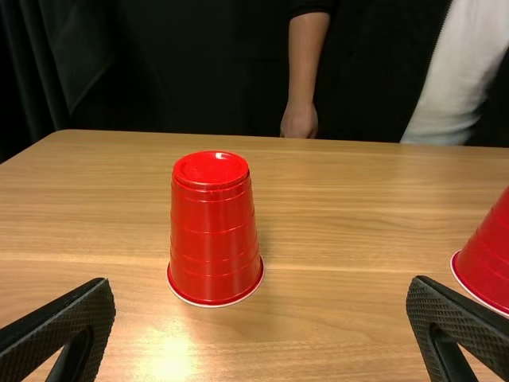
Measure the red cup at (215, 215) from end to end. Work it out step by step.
Physical span ≈ 13.4 cm
Endpoints: (215, 151), (215, 305)
Apparent span = 305 - 151 = 154 px
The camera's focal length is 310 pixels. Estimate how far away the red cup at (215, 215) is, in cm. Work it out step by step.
Distance from the camera = focal length * physical span / apparent span = 310 * 13.4 / 154 = 27.0 cm
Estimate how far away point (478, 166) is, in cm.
53.2
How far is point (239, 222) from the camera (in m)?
0.247
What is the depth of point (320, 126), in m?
0.669
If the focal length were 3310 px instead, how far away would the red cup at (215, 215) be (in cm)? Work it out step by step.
Distance from the camera = focal length * physical span / apparent span = 3310 * 13.4 / 154 = 288.0 cm
